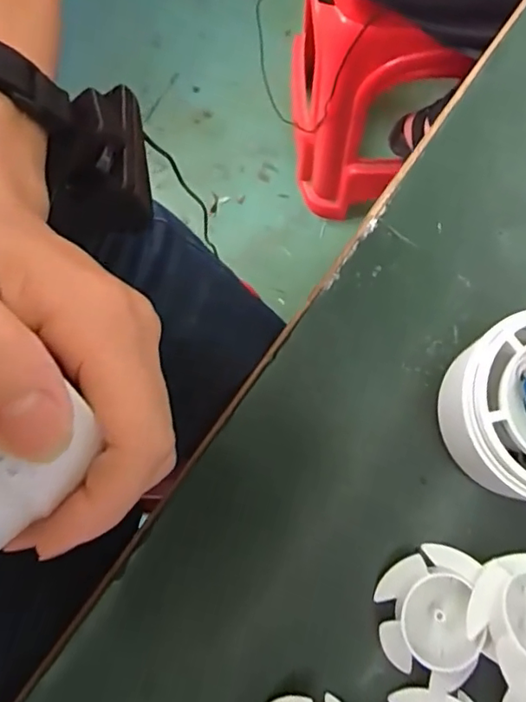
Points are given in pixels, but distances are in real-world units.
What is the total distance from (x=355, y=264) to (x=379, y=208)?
2.9cm

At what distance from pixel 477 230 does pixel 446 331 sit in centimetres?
4.6

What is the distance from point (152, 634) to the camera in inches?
8.61

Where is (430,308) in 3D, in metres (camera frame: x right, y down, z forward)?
(0.070, -0.020, 0.215)

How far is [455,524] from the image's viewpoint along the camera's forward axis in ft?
0.66

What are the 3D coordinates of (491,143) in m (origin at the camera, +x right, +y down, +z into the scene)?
(0.102, -0.093, 0.223)

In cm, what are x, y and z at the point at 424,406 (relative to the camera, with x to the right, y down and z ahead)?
(6.5, 1.9, 21.1)

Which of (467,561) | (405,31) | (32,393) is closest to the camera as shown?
(32,393)

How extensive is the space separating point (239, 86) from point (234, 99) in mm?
30

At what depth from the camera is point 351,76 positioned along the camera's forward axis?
2.211 ft

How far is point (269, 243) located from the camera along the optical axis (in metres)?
1.00

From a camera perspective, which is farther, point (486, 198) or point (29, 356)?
point (486, 198)

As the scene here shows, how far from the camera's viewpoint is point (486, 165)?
0.22 meters

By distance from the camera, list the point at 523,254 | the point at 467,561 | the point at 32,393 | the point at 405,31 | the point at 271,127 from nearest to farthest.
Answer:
1. the point at 32,393
2. the point at 467,561
3. the point at 523,254
4. the point at 405,31
5. the point at 271,127

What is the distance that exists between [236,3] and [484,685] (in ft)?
4.13

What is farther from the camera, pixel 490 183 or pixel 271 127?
pixel 271 127

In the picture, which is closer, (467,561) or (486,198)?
(467,561)

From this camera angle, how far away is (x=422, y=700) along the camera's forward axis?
0.604 ft

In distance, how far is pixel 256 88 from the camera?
3.500ft

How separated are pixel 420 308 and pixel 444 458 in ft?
0.19

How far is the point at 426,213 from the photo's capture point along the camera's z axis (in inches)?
8.75

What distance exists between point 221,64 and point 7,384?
1.12 m

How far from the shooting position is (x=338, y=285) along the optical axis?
8.70 inches
